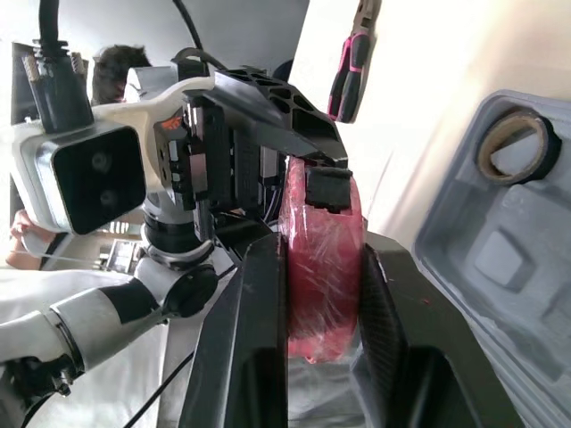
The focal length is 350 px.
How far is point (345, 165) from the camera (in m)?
0.096
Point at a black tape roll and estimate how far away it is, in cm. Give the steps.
Position in the image: (518, 122)
Opposite edges: (502, 184), (537, 115)
Size in pixels = √((537 − 502)² + (184 − 115)²) = 77 px
Actual size ≈ 4.0 cm
Depth = focal length × actual size / size in pixels = 350 × 4.0 / 77 = 18.2 cm
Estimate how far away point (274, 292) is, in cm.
6.6
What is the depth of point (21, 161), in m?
0.134
